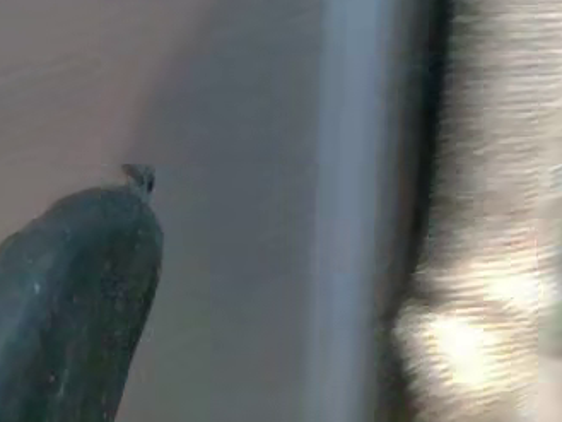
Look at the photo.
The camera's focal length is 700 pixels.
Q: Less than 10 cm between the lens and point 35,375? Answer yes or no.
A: yes
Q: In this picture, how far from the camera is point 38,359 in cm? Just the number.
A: 6.5
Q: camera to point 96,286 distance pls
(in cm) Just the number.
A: 7.7
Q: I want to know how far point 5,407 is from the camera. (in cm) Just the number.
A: 6.1
